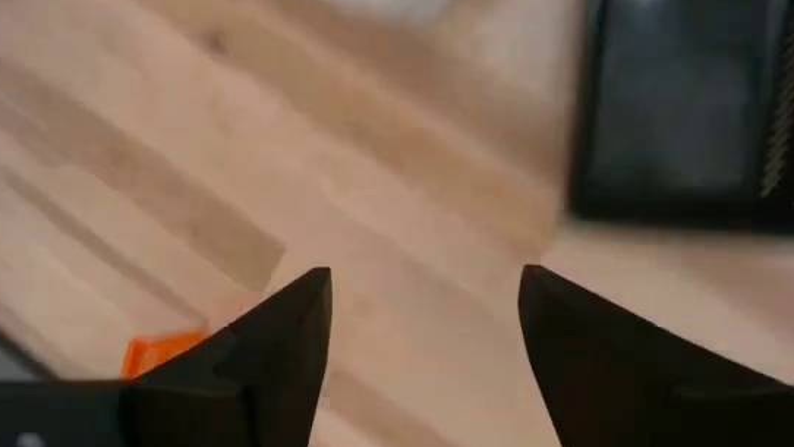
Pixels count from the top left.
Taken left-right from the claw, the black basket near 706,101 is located 164 mm to the right.
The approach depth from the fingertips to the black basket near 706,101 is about 158 mm.
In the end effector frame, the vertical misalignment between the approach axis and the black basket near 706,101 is 20 mm up.
